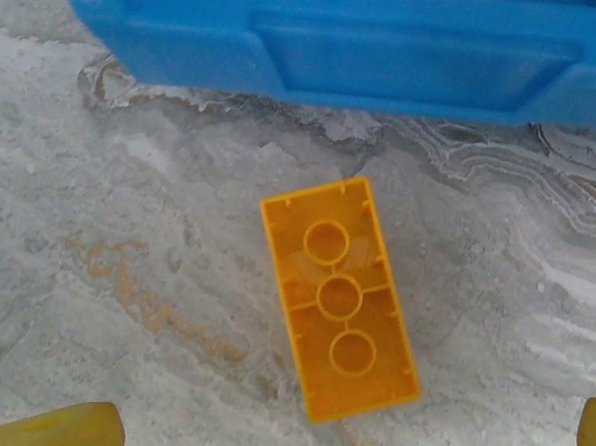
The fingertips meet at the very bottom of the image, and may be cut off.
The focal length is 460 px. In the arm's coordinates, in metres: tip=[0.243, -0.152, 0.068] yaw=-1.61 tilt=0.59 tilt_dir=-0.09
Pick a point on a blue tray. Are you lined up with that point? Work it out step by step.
Blue tray: pixel (347, 45)
Going straight down, the gripper lands at: (344, 400)
Error right in the picture ≈ 0.001 m
Error up in the picture ≈ 0.084 m
Picture right, in the arm's axes = (cos(yaw), sin(yaw)) = (cos(-1.61), sin(-1.61)) = (-0.039, -0.999)
Picture up, in the arm's axes = (-sin(yaw), cos(yaw)) = (0.999, -0.039)
Move = error right × picture right + error up × picture up = 0.001 × (-0.039, -0.999) + 0.084 × (0.999, -0.039) = (0.084, -0.004) m
Goal = tip + move = (0.243, -0.152) + (0.084, -0.004) = (0.327, -0.156) m
Length of the move = √(0.084² + (-0.004)²) = 0.084 m
Lined up (within 0.02 m)? 0.084 ≥ 0.02, so no
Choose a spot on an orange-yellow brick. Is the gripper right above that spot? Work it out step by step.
Orange-yellow brick: pixel (338, 297)
Going straight down, the gripper lands at: (344, 400)
Error right in the picture ≈ -0.001 m
Error up in the picture ≈ 0.028 m
Picture right, in the arm's axes = (cos(yaw), sin(yaw)) = (cos(-1.61), sin(-1.61)) = (-0.039, -0.999)
Picture up, in the arm's axes = (-sin(yaw), cos(yaw)) = (0.999, -0.039)
Move = error right × picture right + error up × picture up = -0.001 × (-0.039, -0.999) + 0.028 × (0.999, -0.039) = (0.028, 0.000) m
Goal = tip + move = (0.243, -0.152) + (0.028, 0.000) = (0.271, -0.152) m
Length of the move = √(0.028² + 0.000²) = 0.028 m
Lined up (within 0.02 m)? 0.028 ≥ 0.02, so no
